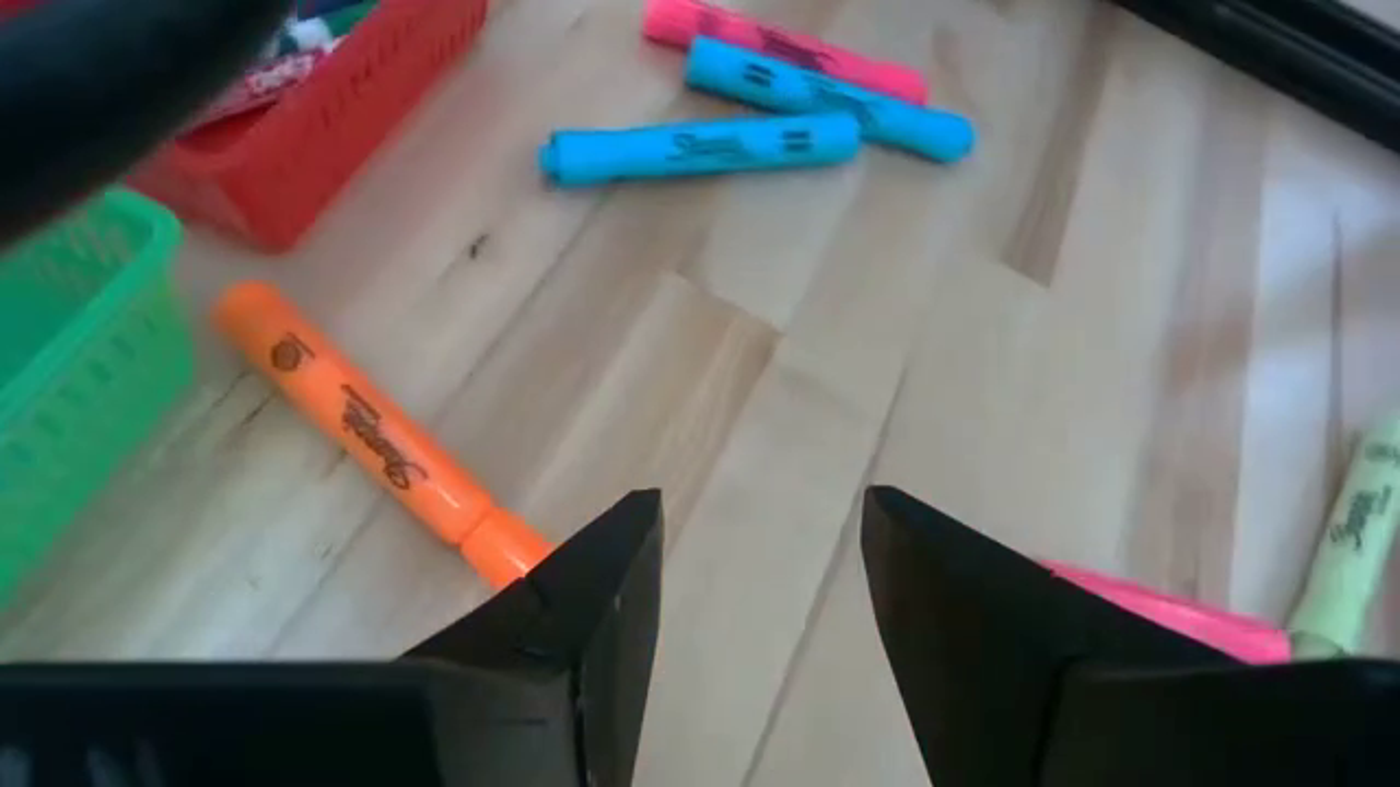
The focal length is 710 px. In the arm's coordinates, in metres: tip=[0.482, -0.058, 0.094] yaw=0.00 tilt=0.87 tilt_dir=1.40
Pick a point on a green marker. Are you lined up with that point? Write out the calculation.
Green marker: pixel (1348, 560)
Going straight down, the gripper lands at: (672, 641)
Error right in the picture ≈ 0.231 m
Error up in the picture ≈ 0.031 m
Picture right, in the arm's axes = (cos(yaw), sin(yaw)) = (cos(0.00), sin(0.00)) = (1.000, 0.000)
Picture up, in the arm's axes = (-sin(yaw), cos(yaw)) = (0.000, 1.000)
Move = error right × picture right + error up × picture up = 0.231 × (1.000, 0.000) + 0.031 × (0.000, 1.000) = (0.231, 0.031) m
Target = tip + move = (0.482, -0.058) + (0.231, 0.031) = (0.713, -0.027) m
Length of the move = √(0.231² + 0.031²) = 0.233 m
Lined up (within 0.02 m)? 0.233 ≥ 0.02, so no
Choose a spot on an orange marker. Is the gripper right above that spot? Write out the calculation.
Orange marker: pixel (259, 320)
Going straight down, the gripper lands at: (672, 641)
Error right in the picture ≈ -0.117 m
Error up in the picture ≈ 0.074 m
Picture right, in the arm's axes = (cos(yaw), sin(yaw)) = (cos(0.00), sin(0.00)) = (1.000, 0.000)
Picture up, in the arm's axes = (-sin(yaw), cos(yaw)) = (0.000, 1.000)
Move = error right × picture right + error up × picture up = -0.117 × (1.000, 0.000) + 0.074 × (0.000, 1.000) = (-0.117, 0.074) m
Target = tip + move = (0.482, -0.058) + (-0.117, 0.074) = (0.365, 0.016) m
Length of the move = √((-0.117)² + 0.074²) = 0.138 m
Lined up (within 0.02 m)? 0.138 ≥ 0.02, so no
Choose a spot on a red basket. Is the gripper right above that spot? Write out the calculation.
Red basket: pixel (250, 175)
Going straight down, the gripper lands at: (672, 641)
Error right in the picture ≈ -0.115 m
Error up in the picture ≈ 0.096 m
Picture right, in the arm's axes = (cos(yaw), sin(yaw)) = (cos(0.00), sin(0.00)) = (1.000, 0.000)
Picture up, in the arm's axes = (-sin(yaw), cos(yaw)) = (0.000, 1.000)
Move = error right × picture right + error up × picture up = -0.115 × (1.000, 0.000) + 0.096 × (0.000, 1.000) = (-0.115, 0.096) m
Target = tip + move = (0.482, -0.058) + (-0.115, 0.096) = (0.367, 0.038) m
Length of the move = √((-0.115)² + 0.096²) = 0.150 m
Lined up (within 0.02 m)? 0.150 ≥ 0.02, so no
